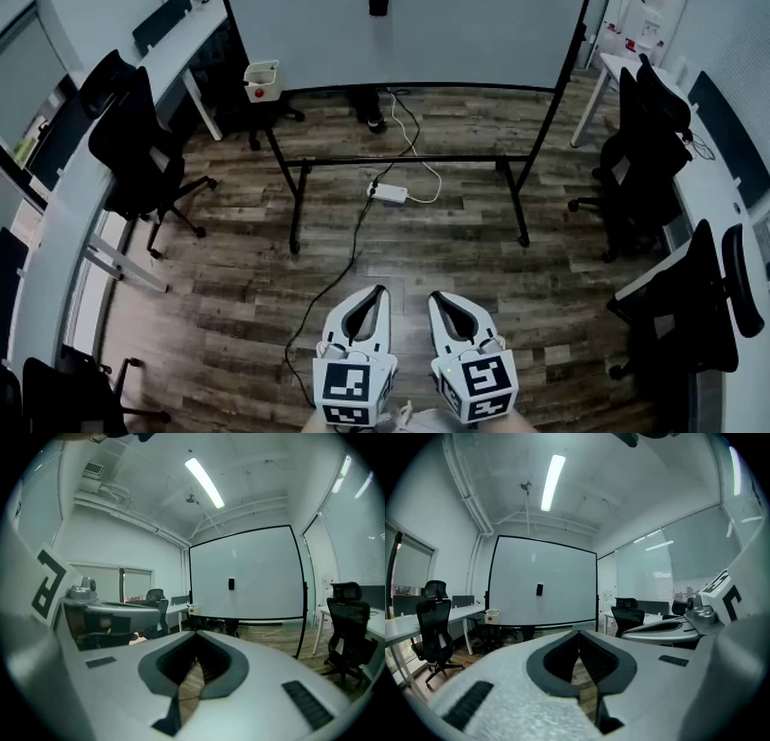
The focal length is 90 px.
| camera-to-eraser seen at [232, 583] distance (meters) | 0.83 |
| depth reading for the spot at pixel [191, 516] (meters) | 2.53 |
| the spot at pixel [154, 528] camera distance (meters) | 2.00 |
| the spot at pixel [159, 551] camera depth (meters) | 2.50 |
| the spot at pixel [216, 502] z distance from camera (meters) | 1.43 |
